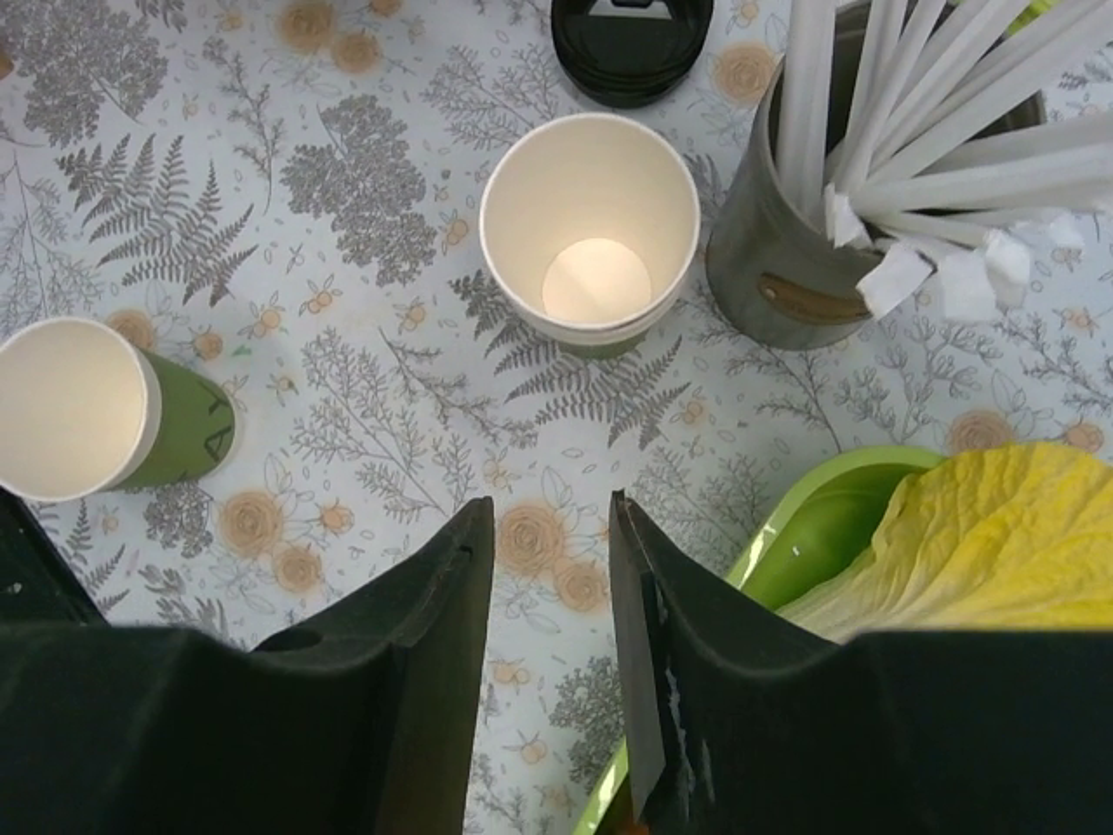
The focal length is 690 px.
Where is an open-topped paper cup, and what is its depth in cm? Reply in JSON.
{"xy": [588, 213], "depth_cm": 33.8}
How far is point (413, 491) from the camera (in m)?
0.412
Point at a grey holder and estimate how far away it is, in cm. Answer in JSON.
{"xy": [783, 282], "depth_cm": 30.6}
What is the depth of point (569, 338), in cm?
28.4
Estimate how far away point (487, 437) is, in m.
0.411
